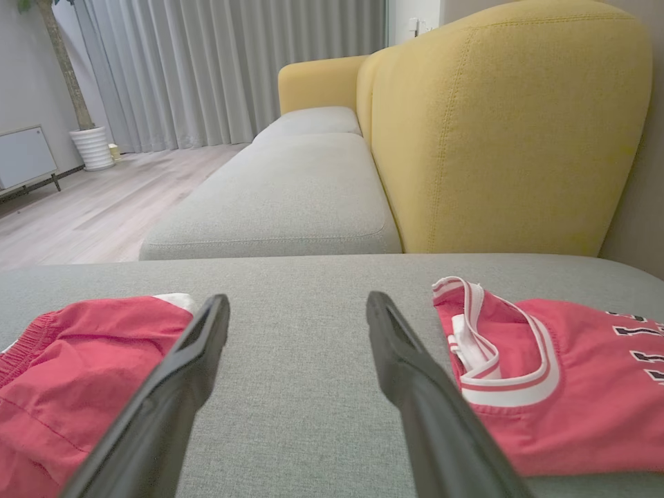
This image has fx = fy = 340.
[request] How far back from the lens is the surface at x=605, y=193? [meters] Format: JSON
[reply] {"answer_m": 0.56}
[request] How far back from the lens is the surface at x=194, y=43? [meters] Format: JSON
[reply] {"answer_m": 3.38}
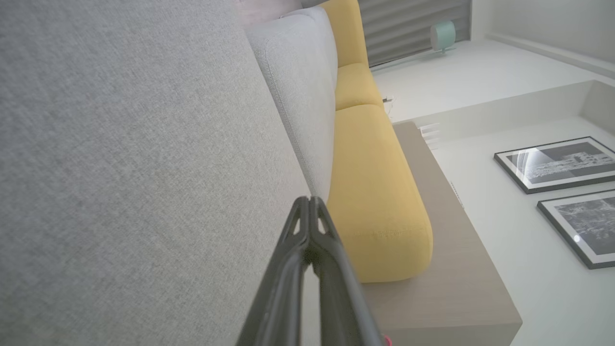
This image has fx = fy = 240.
[request] How far back from the lens is the surface at x=156, y=132? [meters] Format: JSON
[reply] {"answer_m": 0.16}
[request] How far back from the lens is the surface at x=532, y=175? [meters] Format: JSON
[reply] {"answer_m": 1.39}
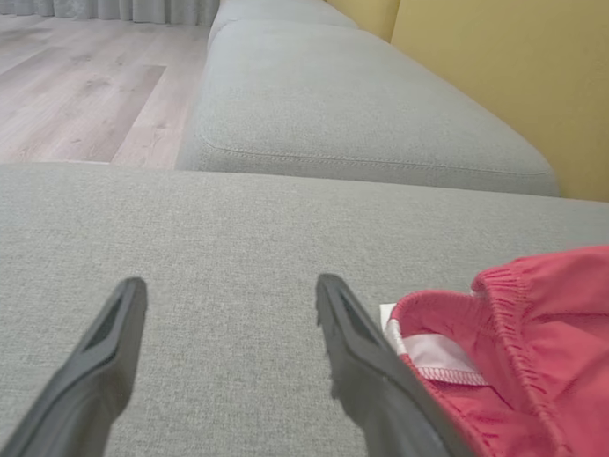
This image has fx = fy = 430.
[request] How far back from the lens is the surface at x=307, y=206? [meters] Format: JSON
[reply] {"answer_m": 0.39}
[request] How far back from the lens is the surface at x=66, y=386? [meters] Format: JSON
[reply] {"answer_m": 0.06}
